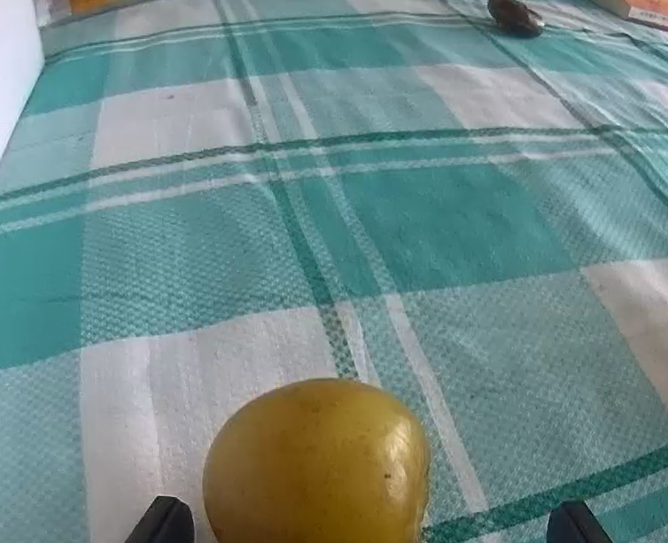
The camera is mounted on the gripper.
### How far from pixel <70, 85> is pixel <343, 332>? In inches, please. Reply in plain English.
distance from pixel <343, 332> to pixel <70, 85> is roughly 9.6 inches

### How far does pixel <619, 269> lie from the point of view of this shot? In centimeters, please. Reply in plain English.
Pixel <619, 269> sits 19.6 centimeters from the camera.

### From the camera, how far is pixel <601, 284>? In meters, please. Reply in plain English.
The distance between the lens and pixel <601, 284> is 0.190 meters.

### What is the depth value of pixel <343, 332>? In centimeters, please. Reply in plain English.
In this image, the depth of pixel <343, 332> is roughly 16.7 centimeters.

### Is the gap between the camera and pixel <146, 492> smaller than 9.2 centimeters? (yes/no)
No

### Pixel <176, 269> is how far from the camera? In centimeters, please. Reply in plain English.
From the viewpoint of this photo, pixel <176, 269> is 18.5 centimeters away.

